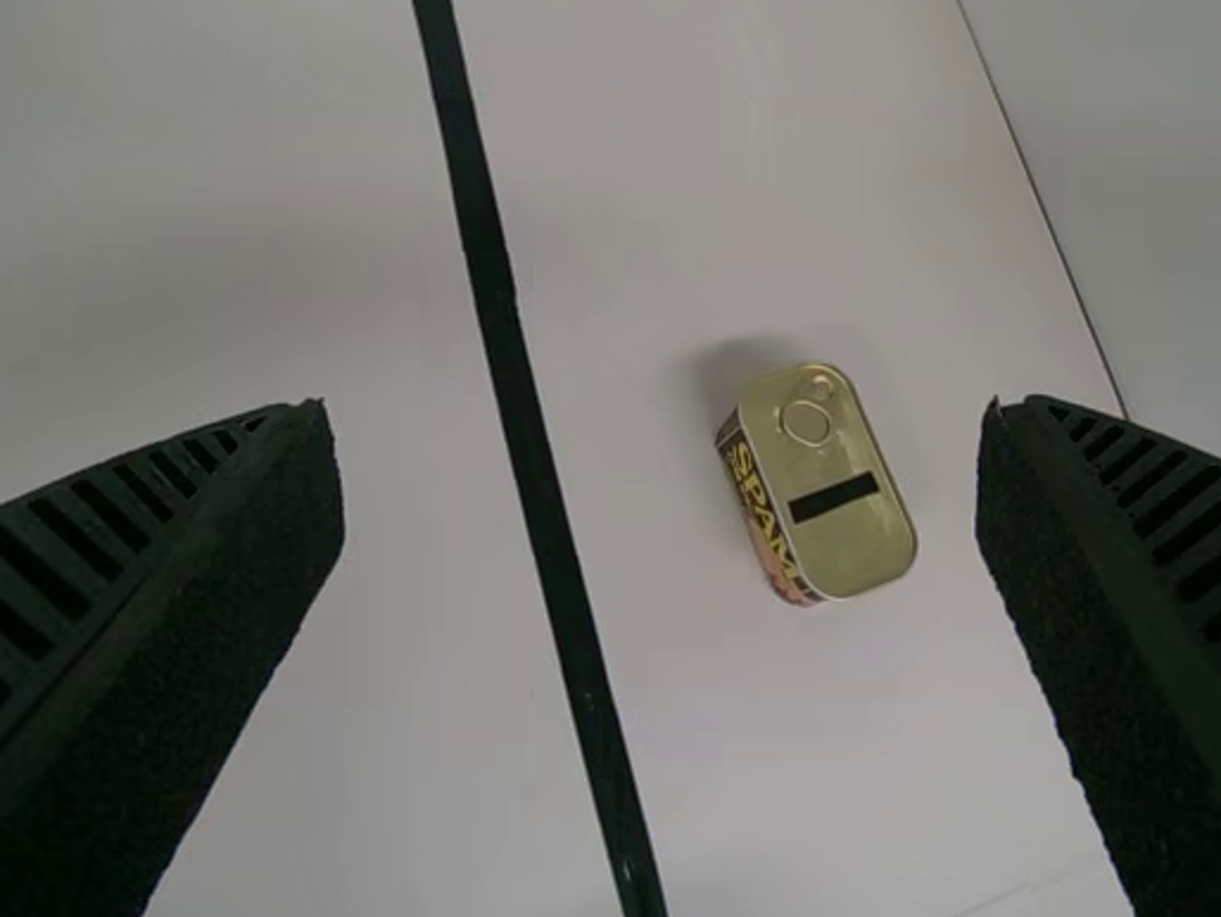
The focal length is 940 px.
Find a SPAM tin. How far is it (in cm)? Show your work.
Position in the image: (861, 545)
Endpoints: (762, 371), (859, 594)
Size in pixels = sqrt((859 - 762)^2 + (594 - 371)^2) = 243 px
Real size: about 10.1 cm
Distance from the camera = focal length * real size / size in pixels = 940 * 10.1 / 243 = 39.1 cm
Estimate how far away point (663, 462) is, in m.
0.429
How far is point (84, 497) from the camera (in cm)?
8.9
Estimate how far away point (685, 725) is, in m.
0.393
